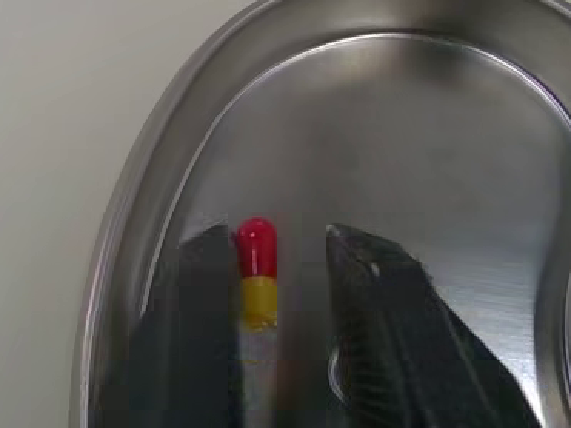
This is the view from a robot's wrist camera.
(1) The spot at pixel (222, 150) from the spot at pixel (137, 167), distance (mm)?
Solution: About 29 millimetres.
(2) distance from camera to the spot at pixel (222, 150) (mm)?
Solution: About 157 millimetres.
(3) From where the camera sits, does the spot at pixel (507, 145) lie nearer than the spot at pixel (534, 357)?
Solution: No.
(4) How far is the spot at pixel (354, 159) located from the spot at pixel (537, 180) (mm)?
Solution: About 49 millimetres.
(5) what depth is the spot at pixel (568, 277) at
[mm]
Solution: About 151 millimetres.
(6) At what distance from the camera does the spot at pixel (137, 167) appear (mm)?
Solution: About 134 millimetres.
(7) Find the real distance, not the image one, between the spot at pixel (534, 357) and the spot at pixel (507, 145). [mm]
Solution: About 58 millimetres.
